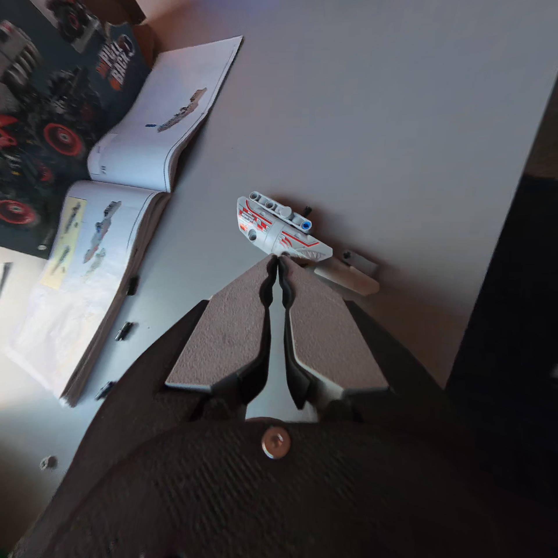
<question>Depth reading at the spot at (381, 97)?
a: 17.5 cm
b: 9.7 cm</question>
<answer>a</answer>
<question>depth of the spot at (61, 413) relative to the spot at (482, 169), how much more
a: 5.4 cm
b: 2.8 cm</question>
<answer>a</answer>
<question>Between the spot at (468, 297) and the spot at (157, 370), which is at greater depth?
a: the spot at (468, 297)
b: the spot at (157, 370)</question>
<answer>a</answer>
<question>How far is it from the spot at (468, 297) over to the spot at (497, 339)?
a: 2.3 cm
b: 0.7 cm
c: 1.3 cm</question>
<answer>a</answer>
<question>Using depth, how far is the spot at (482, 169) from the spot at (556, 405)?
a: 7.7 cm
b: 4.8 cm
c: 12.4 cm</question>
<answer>c</answer>
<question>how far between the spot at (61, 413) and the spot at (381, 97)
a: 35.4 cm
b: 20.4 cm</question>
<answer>a</answer>
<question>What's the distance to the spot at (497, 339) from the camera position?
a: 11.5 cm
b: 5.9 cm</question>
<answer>a</answer>
